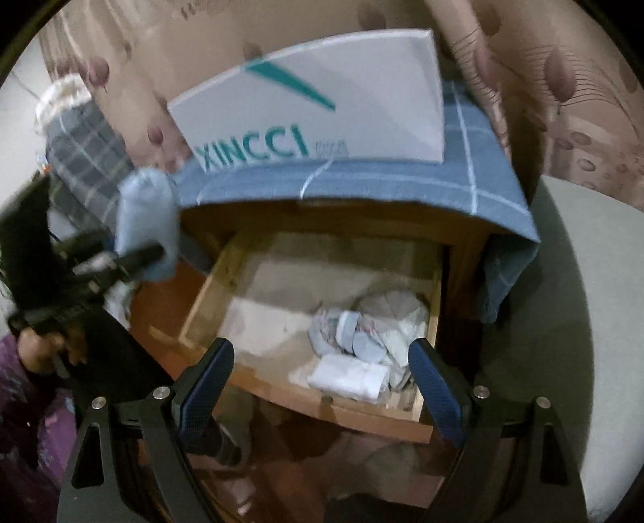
nearer item, the spot at [389, 322] vs the spot at [306, 462]:
The spot at [389, 322]
farther from viewpoint the spot at [341, 410] vs the spot at [498, 345]:
The spot at [498, 345]
straight-line distance the spot at [501, 250] to the spot at [498, 345]:
197 millimeters
the spot at [373, 192] distance to camera:
165 millimeters
the spot at [341, 410] to the spot at [389, 322] dist:
148 millimeters
depth separation the spot at [501, 250] to the spot at [488, 336]:
154 millimeters
real distance the spot at [373, 192] to the spot at [306, 462]:
562 millimeters
